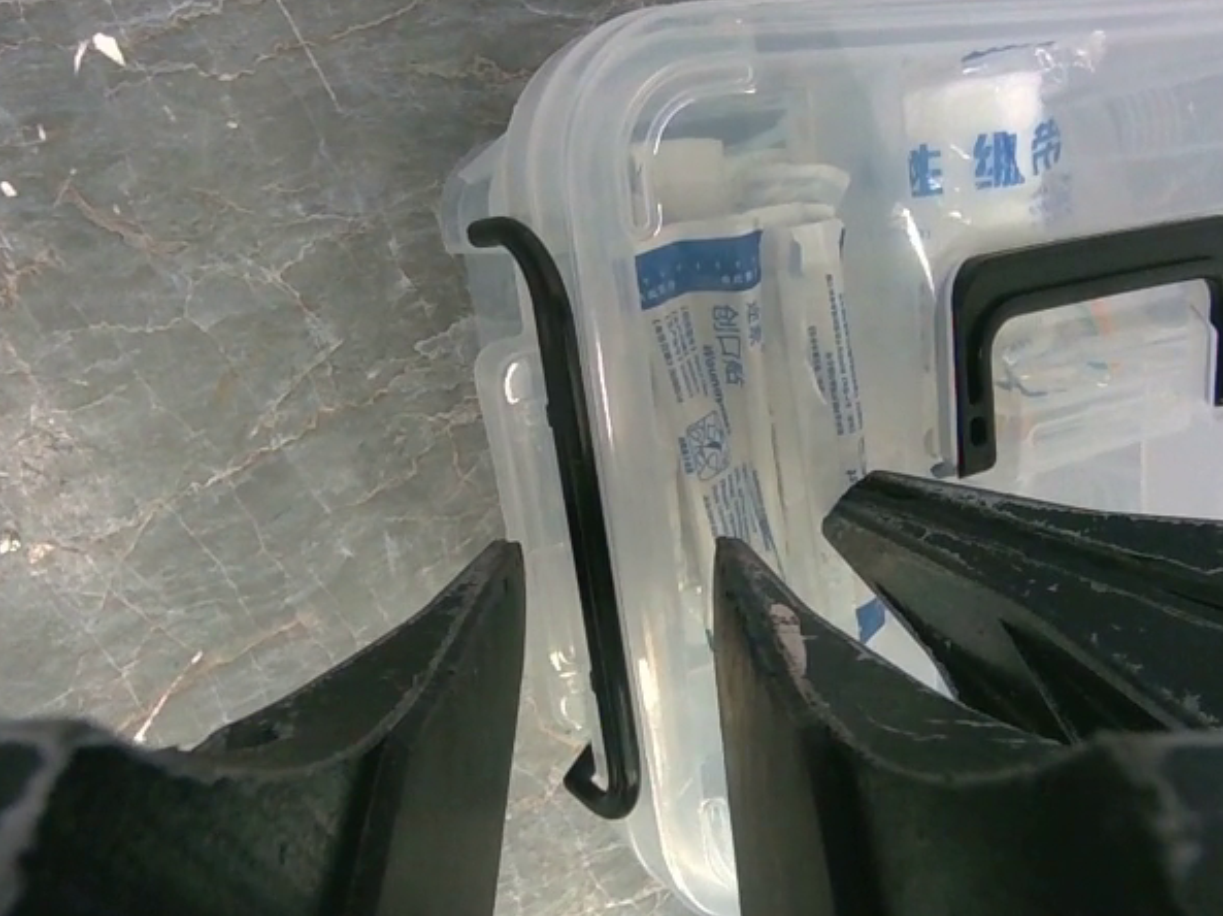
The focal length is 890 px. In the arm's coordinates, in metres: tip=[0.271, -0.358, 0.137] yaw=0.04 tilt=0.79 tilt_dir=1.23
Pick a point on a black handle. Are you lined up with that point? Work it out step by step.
Black handle: pixel (1059, 273)
Where the gripper would land, going straight down: (615, 561)
Gap right in the picture ≈ 0.085 m
Gap up in the picture ≈ 0.048 m
Picture right, in the arm's axes = (cos(yaw), sin(yaw)) = (cos(0.04), sin(0.04)) = (0.999, 0.040)
Picture up, in the arm's axes = (-sin(yaw), cos(yaw)) = (-0.040, 0.999)
Move = gap right · picture right + gap up · picture up = 0.085 · (0.999, 0.040) + 0.048 · (-0.040, 0.999) = (0.083, 0.051) m
Target = tip + move = (0.271, -0.358) + (0.083, 0.051) = (0.354, -0.307) m
Length of the move = √(0.083² + 0.051²) = 0.097 m
Lined up (within 0.02 m)? 0.097 ≥ 0.02, so no
